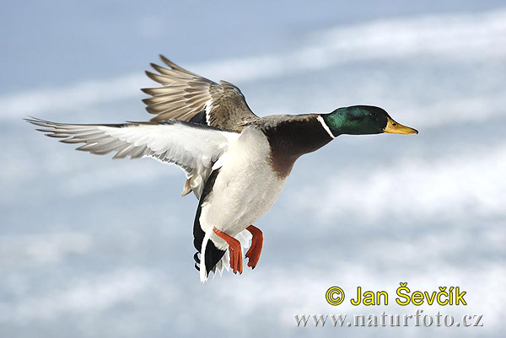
1. If you stretched a string from the duck in flight at (x=222, y=153) straight to the spot at pixel (x=233, y=96), how long would it be? (Unit: meters) No need to be exact.
0.3 m.
2. Is the spot at pixel (x=196, y=110) located more distant from the camera compared to the spot at pixel (x=263, y=201)?
Yes.
3. The spot at pixel (x=233, y=96) vs the duck in flight at (x=222, y=153), which is nearer the lens?
The duck in flight at (x=222, y=153).
4. For this image, determine the depth of the spot at pixel (x=158, y=133). (Unit: meters) No need to be exact.
1.6 m.
5. Distance of the spot at pixel (x=263, y=201) relative to the spot at pixel (x=196, y=110)? (Unit: meters) No need to be exact.
0.4 m.
